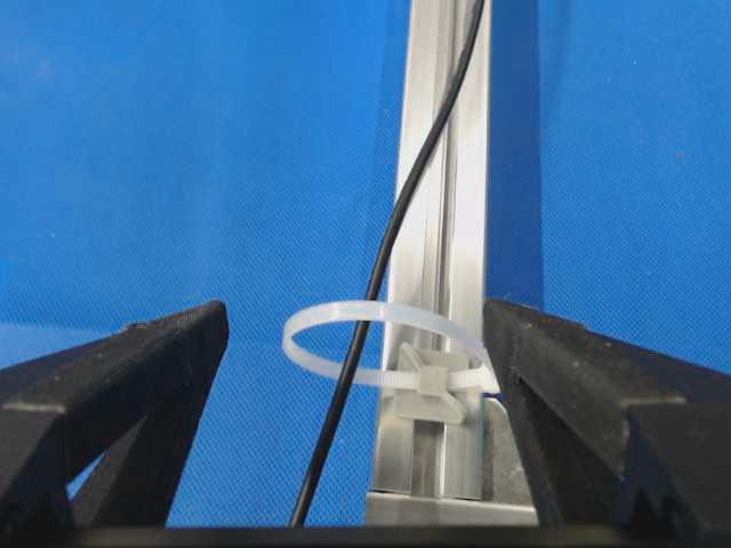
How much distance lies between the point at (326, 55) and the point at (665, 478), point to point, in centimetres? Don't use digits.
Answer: Twenty-six centimetres.
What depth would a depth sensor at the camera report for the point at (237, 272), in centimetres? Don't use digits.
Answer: Twenty-six centimetres.
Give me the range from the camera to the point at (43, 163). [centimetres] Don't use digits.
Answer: Twenty-eight centimetres.
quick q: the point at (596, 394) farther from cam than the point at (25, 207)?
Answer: No.
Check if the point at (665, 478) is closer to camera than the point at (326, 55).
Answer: Yes.
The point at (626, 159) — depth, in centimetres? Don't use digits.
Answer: Twenty-eight centimetres.
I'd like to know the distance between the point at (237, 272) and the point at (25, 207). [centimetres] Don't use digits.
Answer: Nine centimetres.
